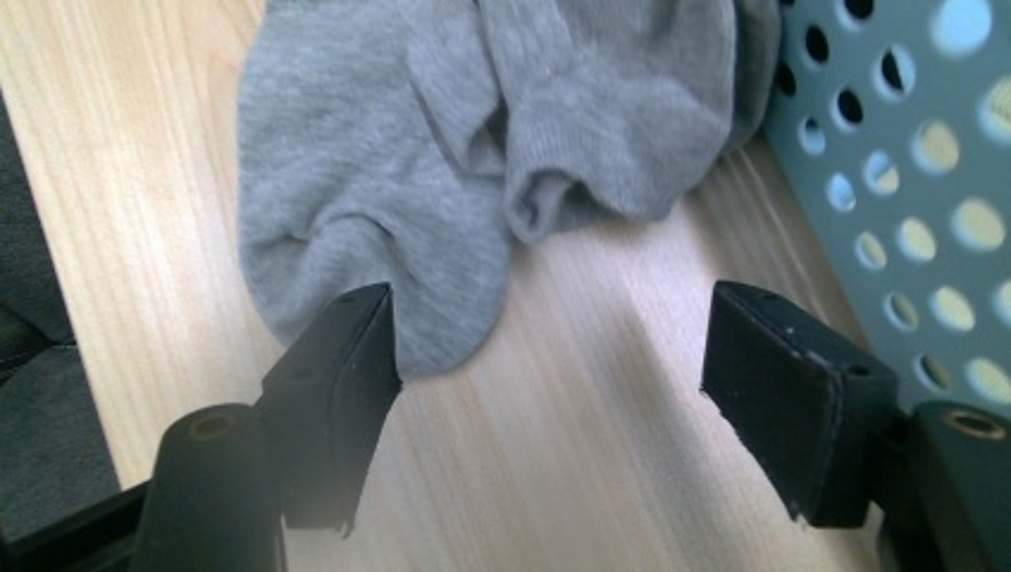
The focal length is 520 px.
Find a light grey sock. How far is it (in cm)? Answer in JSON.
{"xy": [616, 70], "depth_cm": 12.7}
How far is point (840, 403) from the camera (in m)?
0.066
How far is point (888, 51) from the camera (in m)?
0.093
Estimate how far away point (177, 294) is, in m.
0.156
